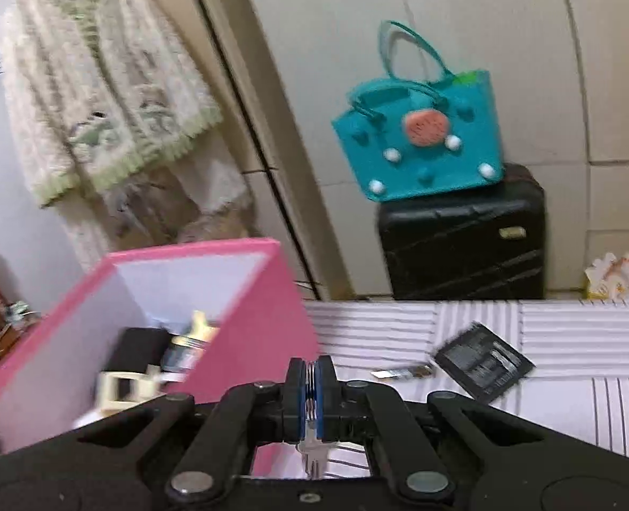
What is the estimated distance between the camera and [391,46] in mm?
794

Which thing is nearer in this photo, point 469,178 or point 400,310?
point 400,310

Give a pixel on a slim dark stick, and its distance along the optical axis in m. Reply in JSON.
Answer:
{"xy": [407, 373], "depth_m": 0.282}

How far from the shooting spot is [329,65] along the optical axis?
87.2cm

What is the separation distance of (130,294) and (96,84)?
752mm

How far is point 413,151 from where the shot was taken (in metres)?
0.74

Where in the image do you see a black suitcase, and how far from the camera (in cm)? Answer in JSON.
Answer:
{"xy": [462, 239], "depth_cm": 75.4}

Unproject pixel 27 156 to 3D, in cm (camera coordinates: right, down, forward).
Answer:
(-69.1, -25.2, 75.3)

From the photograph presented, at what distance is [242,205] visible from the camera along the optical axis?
1319 mm

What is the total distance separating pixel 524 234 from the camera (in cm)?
70.5

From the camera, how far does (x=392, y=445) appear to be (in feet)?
0.21

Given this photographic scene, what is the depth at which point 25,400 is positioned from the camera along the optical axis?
0.26 meters

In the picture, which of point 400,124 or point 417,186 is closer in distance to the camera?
point 400,124

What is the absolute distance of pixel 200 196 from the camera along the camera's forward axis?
125.1cm

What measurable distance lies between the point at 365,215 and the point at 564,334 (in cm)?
84.4

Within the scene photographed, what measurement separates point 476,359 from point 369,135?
580mm

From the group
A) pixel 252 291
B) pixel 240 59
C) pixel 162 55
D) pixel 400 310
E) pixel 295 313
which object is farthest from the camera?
pixel 240 59

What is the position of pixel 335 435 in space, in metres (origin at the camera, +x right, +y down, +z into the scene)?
(0.005, 0.042, 0.086)

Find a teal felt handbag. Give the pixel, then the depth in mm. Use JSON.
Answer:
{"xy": [420, 143], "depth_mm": 706}

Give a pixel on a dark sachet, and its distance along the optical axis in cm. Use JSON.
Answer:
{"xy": [484, 362], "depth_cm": 25.9}

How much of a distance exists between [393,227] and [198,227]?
672mm
